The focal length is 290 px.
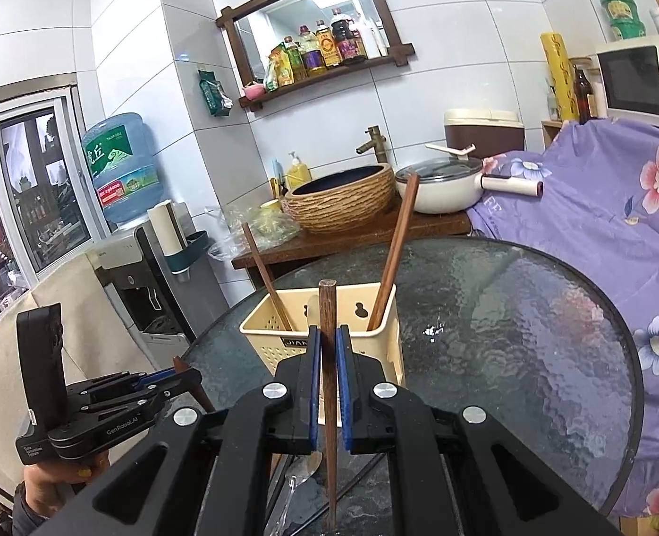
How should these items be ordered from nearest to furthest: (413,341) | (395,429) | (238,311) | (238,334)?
(395,429) < (413,341) < (238,334) < (238,311)

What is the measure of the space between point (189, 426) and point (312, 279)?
0.629 meters

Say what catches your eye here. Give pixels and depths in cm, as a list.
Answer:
- table [515, 332]: 34.2 cm
- dark chopstick [329, 379]: 12.4 cm
- metal spoon [289, 497]: 23.2 cm

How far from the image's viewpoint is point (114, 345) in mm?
918

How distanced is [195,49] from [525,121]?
1390mm

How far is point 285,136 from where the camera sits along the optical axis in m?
1.194

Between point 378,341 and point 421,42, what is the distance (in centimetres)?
119.4

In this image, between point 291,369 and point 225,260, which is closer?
point 291,369

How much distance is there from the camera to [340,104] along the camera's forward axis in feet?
3.521

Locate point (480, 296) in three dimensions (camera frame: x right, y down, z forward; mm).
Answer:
(255, 49, 442)

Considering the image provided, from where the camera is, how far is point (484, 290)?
45.2 cm

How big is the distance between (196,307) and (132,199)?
18.36 inches

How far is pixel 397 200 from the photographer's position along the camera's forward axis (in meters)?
1.032

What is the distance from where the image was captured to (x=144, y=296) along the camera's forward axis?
954mm

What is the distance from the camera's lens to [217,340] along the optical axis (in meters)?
0.557

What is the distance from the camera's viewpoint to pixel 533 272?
0.437m

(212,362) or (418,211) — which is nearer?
(212,362)

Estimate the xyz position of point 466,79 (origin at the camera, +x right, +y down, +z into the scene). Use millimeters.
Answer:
(553, -748, 890)
